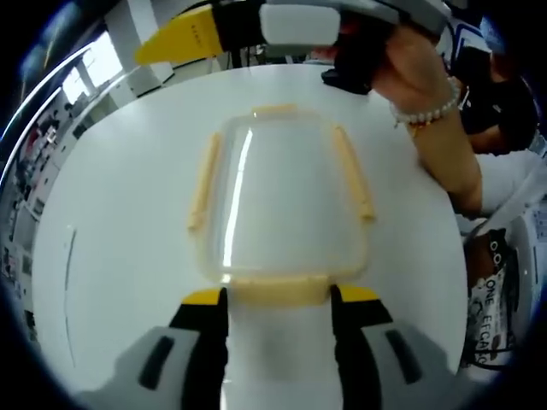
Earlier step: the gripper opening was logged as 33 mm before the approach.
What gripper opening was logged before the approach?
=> The logged gripper opening was 33 mm.
camera to the white counter at <128, 221> distance pls
(Unit: meters) Answer in a sentence.
=> From where the picture was taken, the white counter at <128, 221> is about 0.158 m away.
At what distance from the camera does the surface at <130, 207> appear, in meters? Answer in a sentence.
=> From the look of it, the surface at <130, 207> is 0.167 m from the camera.
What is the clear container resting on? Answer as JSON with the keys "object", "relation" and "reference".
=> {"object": "clear container", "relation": "on", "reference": "white table"}
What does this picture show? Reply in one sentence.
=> A gripper with yellow-tipped jaws is at a clear container with tan edge clips on a white table, while a hand wearing a beaded bracelet holds another yellow-tipped device nearby.
Which one is more in the foreground, the surface at <148, 95> or the surface at <251, 245>? Answer in a sentence.
=> In this photo, of the surface at <148, 95> and the surface at <251, 245>, the one closer to the camera is the surface at <251, 245>.
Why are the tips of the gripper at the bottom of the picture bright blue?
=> They aren't blue; the tips of the gripper's jaws are yellow.
